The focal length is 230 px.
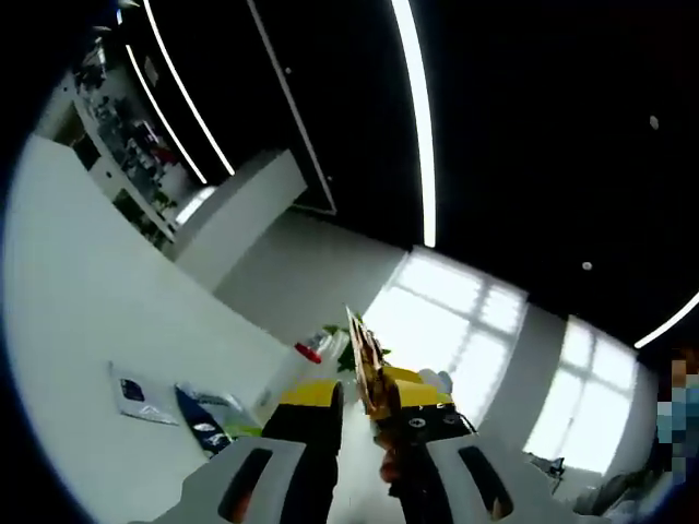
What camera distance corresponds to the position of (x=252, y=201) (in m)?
2.518

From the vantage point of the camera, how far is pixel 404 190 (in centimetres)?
250.5

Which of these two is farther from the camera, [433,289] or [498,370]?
[433,289]

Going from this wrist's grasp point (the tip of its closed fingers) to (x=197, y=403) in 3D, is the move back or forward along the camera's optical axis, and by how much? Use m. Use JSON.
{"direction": "forward", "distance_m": 0.047}

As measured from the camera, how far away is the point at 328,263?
314.7 cm

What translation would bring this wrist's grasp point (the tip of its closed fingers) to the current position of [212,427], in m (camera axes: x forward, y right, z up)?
(0.030, -0.142, -0.097)

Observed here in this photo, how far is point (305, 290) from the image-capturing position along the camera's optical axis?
2.963 meters

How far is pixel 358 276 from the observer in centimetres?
293.5

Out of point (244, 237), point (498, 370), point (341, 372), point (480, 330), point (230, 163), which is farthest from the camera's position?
point (230, 163)

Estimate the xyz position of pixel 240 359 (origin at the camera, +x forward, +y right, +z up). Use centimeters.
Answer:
(45.9, -27.7, -19.3)

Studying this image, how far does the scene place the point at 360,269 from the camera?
2.996 m

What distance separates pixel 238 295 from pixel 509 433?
3929 mm

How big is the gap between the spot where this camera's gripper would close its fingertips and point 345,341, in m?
0.287

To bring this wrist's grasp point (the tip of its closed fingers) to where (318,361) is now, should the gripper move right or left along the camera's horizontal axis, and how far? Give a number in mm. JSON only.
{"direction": "left", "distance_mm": 58}

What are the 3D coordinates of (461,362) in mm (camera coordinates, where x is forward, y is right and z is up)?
(2168, 1062, -919)

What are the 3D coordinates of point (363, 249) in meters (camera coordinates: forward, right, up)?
(3.176, 0.030, 0.366)

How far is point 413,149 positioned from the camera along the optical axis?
201.6 centimetres

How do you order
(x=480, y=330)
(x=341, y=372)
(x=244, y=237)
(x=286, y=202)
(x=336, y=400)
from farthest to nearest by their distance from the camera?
(x=286, y=202) > (x=244, y=237) > (x=480, y=330) > (x=341, y=372) > (x=336, y=400)

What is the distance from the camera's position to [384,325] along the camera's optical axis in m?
2.567

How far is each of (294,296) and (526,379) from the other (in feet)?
9.867

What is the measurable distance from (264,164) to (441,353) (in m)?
3.079

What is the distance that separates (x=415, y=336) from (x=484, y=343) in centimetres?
79.3

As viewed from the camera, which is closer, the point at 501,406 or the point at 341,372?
the point at 341,372

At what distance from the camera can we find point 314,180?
3121 millimetres

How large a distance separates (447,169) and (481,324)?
1706 millimetres

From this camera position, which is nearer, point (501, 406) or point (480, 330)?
point (501, 406)

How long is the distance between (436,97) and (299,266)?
2.690 metres
